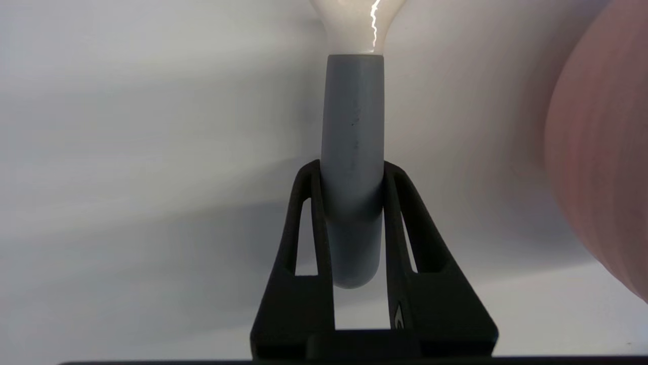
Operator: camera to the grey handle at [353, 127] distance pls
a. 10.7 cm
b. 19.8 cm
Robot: a. 10.7 cm
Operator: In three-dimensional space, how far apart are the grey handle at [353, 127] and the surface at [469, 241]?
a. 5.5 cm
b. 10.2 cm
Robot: b. 10.2 cm
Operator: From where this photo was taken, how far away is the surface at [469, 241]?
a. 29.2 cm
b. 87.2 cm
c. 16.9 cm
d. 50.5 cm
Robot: c. 16.9 cm
